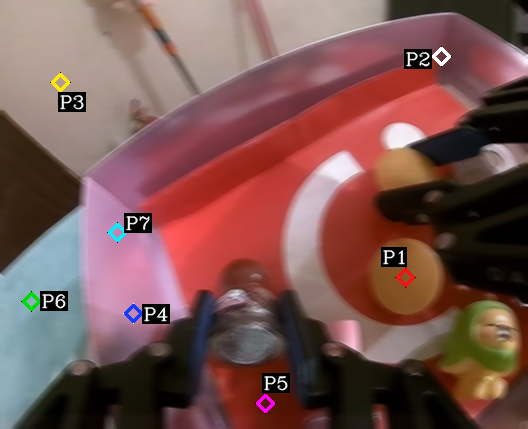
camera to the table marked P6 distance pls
About 186 mm
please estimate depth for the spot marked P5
About 112 mm
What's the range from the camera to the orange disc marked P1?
About 112 mm
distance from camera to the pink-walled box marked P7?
About 137 mm
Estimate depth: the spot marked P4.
About 113 mm
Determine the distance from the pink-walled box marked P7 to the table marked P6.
About 181 mm
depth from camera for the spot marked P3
About 708 mm
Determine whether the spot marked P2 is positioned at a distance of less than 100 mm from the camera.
No
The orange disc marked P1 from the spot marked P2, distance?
About 206 mm
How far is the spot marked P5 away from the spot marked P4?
About 81 mm
